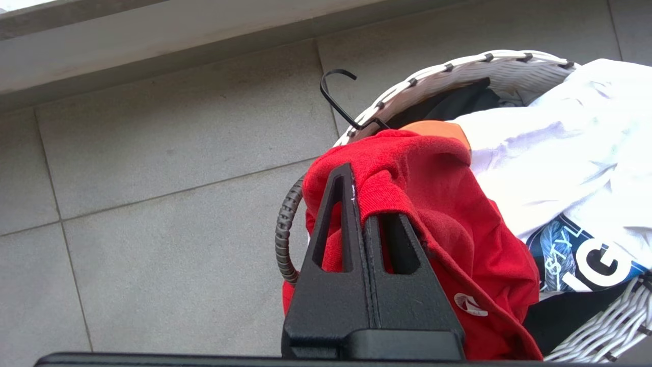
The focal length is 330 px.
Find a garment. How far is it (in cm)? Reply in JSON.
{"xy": [562, 149], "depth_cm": 32.6}
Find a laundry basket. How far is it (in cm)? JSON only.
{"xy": [523, 73], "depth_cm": 35.8}
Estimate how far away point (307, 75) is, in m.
0.69
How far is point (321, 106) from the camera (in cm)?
69.3
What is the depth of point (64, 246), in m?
0.70
